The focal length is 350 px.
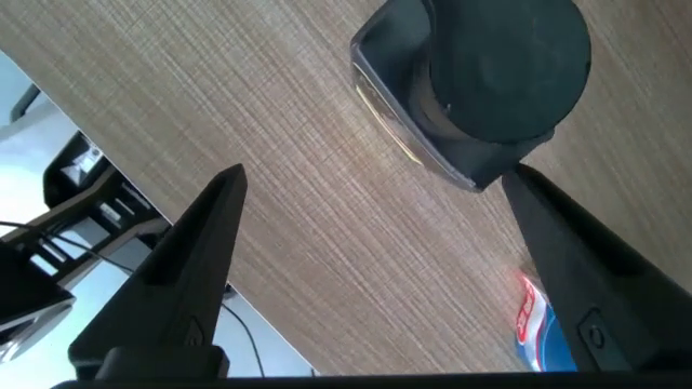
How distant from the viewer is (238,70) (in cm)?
18.8

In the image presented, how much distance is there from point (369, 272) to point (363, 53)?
5.68 inches

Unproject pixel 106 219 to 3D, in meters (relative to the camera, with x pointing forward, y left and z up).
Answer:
(0.724, 0.494, -0.056)

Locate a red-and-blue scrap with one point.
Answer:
(531,318)

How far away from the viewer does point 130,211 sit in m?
0.75

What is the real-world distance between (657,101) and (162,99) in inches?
10.61

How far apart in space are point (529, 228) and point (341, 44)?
133mm

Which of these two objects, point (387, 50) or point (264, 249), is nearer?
point (387, 50)

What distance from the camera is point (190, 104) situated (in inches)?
7.55

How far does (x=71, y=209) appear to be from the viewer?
660mm

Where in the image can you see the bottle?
(475, 88)

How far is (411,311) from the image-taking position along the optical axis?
0.21 metres

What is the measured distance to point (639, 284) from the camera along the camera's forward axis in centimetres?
7.1

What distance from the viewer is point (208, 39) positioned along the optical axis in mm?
185

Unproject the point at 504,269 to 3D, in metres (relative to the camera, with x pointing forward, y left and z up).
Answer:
(0.209, -0.094, -0.046)

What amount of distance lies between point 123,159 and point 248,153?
71 mm

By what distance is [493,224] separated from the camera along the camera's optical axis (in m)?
0.20
